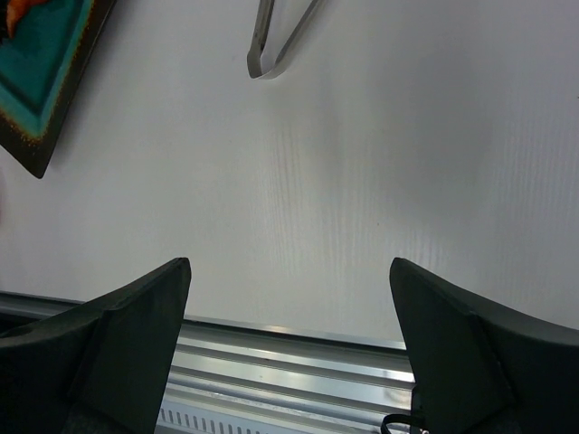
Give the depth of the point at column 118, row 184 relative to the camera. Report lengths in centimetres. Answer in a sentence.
In this image, the depth of the point at column 118, row 184 is roughly 34.0 cm.

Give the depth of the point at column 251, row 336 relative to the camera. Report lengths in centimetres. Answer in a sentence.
In this image, the depth of the point at column 251, row 336 is roughly 34.3 cm.

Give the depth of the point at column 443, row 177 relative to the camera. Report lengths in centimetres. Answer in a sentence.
In this image, the depth of the point at column 443, row 177 is roughly 24.9 cm.

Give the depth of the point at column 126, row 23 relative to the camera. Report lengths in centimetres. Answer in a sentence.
In this image, the depth of the point at column 126, row 23 is roughly 29.0 cm.

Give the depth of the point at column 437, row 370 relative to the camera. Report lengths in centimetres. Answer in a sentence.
In this image, the depth of the point at column 437, row 370 is roughly 10.2 cm.

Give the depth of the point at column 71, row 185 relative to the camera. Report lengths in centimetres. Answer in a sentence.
In this image, the depth of the point at column 71, row 185 is roughly 35.9 cm.

